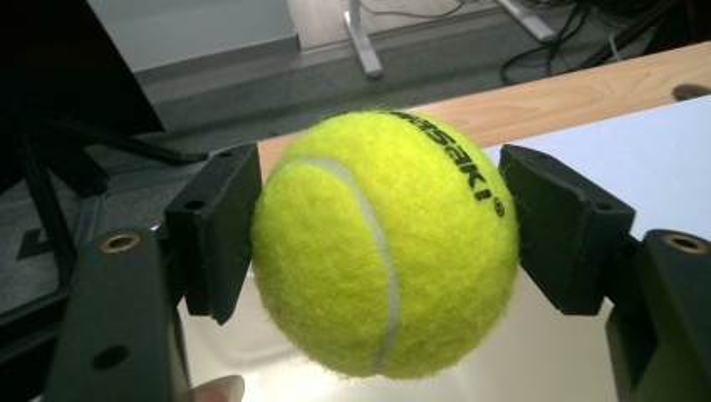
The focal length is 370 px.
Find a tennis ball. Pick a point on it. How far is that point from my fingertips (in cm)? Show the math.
Where the fingertips would meet: at (387, 207), depth ≈ 11.2 cm
Tennis ball: at (386, 230), depth ≈ 7.9 cm
Ahead = object depth - fingertip depth = 7.9 - 11.2 = -3.3 cm
Right of the fingertips ≈ -0.3 cm
Down from the fingertips ≈ 0.4 cm
Total distance = sqrt(ahead^2 + right^2 + down^2) = sqrt((-3.3)^2 + (-0.3)^2 + 0.4^2) = 3.3 cm
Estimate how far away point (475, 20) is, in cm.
175.5
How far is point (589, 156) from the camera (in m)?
0.340
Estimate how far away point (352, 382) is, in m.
0.240
